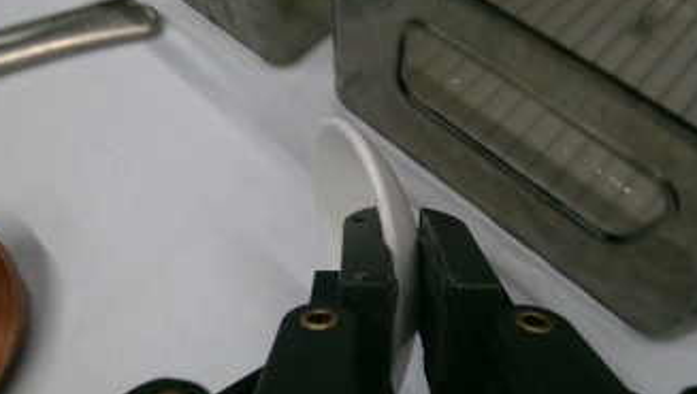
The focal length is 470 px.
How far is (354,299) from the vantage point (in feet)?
0.238

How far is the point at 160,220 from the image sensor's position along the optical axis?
17.0cm

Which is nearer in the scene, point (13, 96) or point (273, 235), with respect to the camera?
point (273, 235)

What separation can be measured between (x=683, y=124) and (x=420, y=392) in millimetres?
97

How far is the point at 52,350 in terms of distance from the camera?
0.148 metres

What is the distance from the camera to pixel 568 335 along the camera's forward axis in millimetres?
64

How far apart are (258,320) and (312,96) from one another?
95 millimetres

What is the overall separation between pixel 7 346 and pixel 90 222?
0.048 meters

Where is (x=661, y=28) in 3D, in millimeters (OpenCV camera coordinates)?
(142, -76, 209)

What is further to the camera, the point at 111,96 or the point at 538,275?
the point at 111,96

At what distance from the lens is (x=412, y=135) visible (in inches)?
6.51

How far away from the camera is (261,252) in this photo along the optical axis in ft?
0.533

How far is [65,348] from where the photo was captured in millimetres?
148

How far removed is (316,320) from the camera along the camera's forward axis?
2.70 inches

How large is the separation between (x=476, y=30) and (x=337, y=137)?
46 millimetres

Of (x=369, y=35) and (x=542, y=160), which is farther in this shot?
(x=542, y=160)

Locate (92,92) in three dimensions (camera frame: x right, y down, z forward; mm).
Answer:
(-110, -45, 201)

